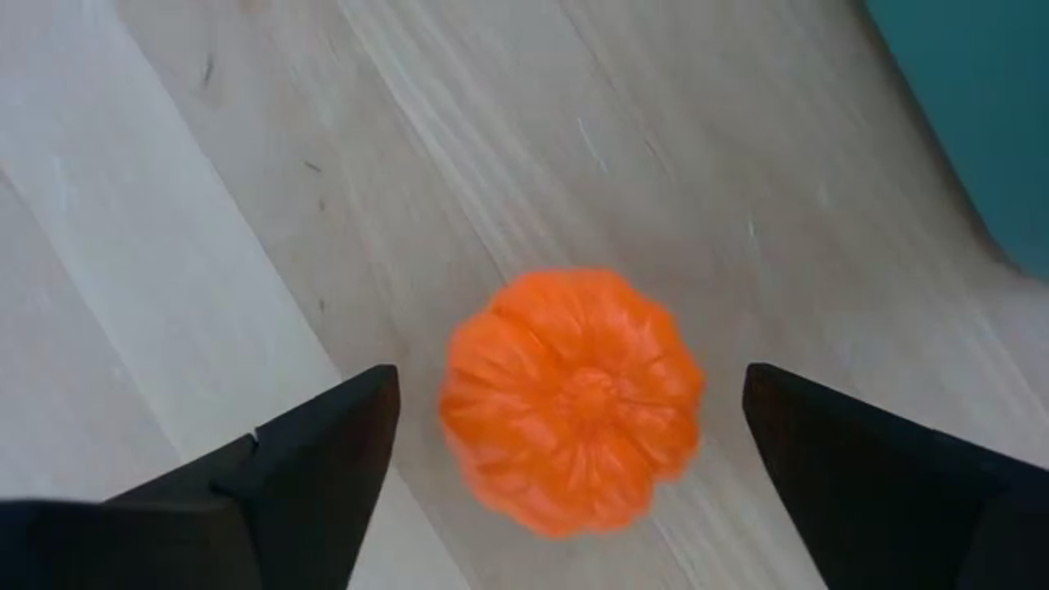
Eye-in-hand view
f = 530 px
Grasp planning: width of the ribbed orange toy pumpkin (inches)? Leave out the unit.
2
